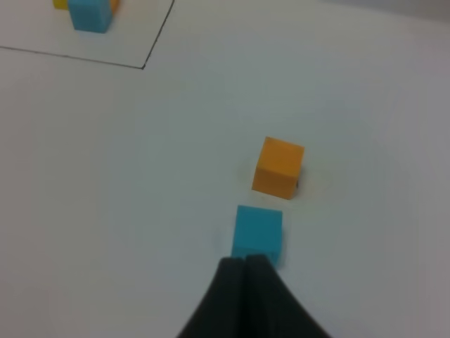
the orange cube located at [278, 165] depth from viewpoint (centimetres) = 40.1
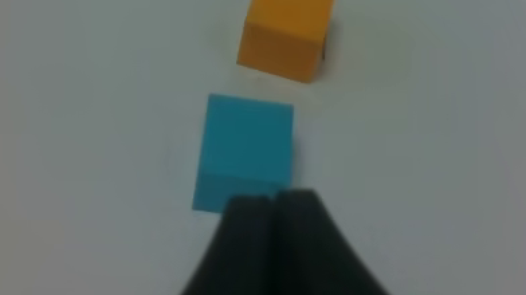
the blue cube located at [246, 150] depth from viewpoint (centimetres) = 35.6
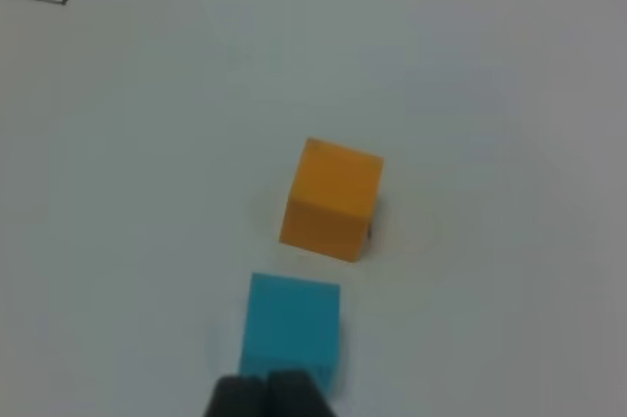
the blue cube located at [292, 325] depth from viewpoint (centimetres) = 35.8
